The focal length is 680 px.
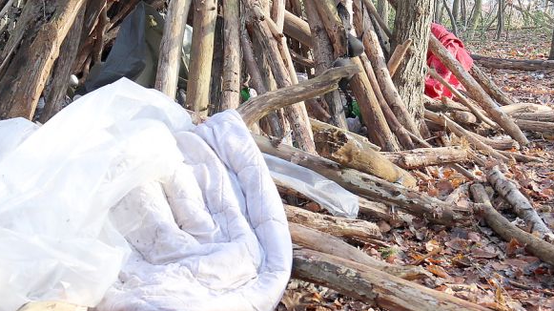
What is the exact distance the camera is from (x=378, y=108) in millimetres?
4747

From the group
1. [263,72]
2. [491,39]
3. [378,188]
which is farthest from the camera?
[491,39]

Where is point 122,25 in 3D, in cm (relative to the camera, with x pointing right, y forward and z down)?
(-123, 528, -104)

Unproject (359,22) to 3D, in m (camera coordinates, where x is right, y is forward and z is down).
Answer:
(0.60, 5.02, -0.98)

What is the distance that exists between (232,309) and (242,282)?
17cm

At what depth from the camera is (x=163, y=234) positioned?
2702 mm

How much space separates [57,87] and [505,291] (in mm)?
3096

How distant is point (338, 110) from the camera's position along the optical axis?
4868mm

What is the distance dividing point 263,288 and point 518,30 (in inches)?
570

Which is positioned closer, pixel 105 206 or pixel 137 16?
pixel 105 206

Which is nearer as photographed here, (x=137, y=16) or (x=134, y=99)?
(x=134, y=99)

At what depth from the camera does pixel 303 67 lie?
5679 mm

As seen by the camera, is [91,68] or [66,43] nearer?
[66,43]

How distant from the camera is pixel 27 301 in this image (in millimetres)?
2231

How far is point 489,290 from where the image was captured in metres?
3.16

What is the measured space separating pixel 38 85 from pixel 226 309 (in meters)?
2.54

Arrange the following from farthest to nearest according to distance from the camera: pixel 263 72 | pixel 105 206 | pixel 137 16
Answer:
pixel 137 16 > pixel 263 72 > pixel 105 206

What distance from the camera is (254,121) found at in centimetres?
380

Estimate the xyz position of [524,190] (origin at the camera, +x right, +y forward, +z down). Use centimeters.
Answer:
(150, 434, 21)

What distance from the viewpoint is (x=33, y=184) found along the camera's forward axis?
8.42 ft

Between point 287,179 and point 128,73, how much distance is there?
2013 millimetres

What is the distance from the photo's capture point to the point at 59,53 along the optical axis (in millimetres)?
4625

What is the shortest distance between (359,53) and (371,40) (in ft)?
1.17
